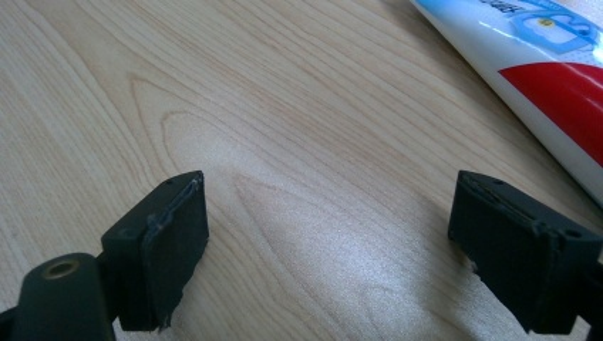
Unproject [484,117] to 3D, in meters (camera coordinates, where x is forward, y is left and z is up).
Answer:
(0.125, -0.074, 0.021)

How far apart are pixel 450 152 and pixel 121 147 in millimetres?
127

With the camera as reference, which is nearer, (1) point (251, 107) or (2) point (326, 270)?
(2) point (326, 270)

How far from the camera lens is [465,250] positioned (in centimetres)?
8.4

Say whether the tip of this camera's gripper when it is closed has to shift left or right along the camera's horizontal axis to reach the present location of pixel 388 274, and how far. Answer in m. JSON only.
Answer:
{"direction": "right", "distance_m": 0.018}

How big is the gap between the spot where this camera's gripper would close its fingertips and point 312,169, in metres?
0.008

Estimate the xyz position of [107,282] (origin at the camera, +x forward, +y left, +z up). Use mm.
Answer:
(61, 38, -22)

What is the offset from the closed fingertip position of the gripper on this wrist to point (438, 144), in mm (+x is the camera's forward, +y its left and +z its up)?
(6, -44, 16)

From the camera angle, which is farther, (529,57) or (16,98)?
(16,98)

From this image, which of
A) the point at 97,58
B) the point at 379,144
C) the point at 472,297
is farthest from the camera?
the point at 97,58

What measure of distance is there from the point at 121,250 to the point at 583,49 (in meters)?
0.15

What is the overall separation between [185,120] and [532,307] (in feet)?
0.40

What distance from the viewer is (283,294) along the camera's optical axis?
0.307 feet

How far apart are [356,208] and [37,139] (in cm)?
12.8

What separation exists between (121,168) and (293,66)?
3.26 inches

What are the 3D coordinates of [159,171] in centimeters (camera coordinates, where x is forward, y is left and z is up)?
(11.5, 5.2, 0.0)

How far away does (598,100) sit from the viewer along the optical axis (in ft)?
0.31

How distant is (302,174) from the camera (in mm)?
113

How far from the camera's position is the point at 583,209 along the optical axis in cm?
10.5

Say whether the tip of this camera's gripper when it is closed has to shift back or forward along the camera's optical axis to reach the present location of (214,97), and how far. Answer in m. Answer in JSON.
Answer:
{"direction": "forward", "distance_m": 0.019}

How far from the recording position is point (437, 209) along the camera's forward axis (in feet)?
0.35

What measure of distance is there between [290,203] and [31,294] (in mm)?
70

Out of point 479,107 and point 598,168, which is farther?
point 479,107

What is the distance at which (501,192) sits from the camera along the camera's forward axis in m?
0.07

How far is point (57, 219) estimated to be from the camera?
0.11 metres

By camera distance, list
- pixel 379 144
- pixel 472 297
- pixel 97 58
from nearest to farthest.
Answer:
pixel 472 297
pixel 379 144
pixel 97 58

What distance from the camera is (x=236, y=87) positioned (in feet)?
0.44
